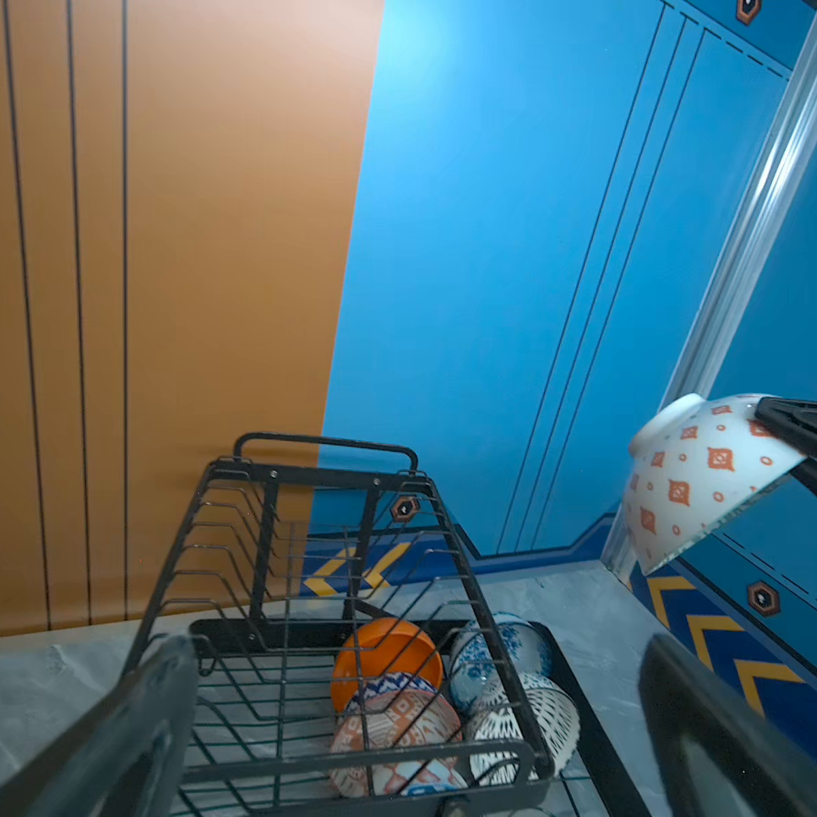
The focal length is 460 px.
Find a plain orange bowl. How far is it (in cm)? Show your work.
Location: (399, 648)
Edges: (333, 671), (435, 647)
Apparent size = √((435 - 333)² + (671 - 647)²) = 105 px
True size ≈ 10.2 cm
Distance = focal length · true size / apparent size = 460 · 10.2 / 105 = 44.7 cm
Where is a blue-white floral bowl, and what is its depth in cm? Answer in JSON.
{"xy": [530, 653], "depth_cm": 52.5}
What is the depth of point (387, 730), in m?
0.376
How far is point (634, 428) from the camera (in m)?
0.787
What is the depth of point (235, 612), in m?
0.591
